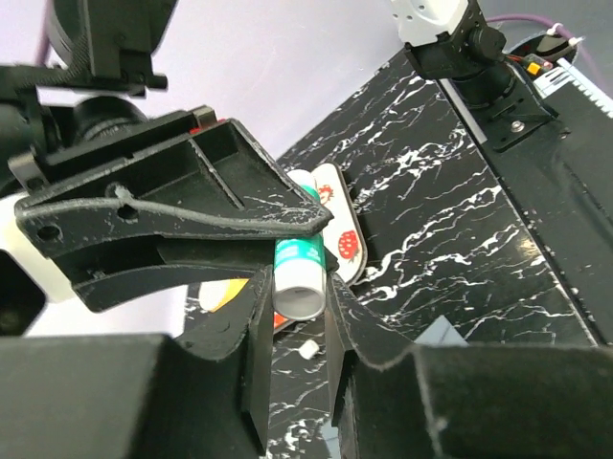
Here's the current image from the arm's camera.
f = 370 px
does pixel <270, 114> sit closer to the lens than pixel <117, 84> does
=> Nope
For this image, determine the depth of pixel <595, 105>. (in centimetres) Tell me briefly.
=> Approximately 40.7 centimetres.
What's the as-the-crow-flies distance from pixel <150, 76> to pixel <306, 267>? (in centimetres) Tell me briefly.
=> The distance is about 16.5 centimetres.
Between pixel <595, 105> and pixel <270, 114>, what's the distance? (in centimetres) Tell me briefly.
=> 60.2 centimetres
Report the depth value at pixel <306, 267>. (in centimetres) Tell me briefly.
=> Estimated at 12.9 centimetres.
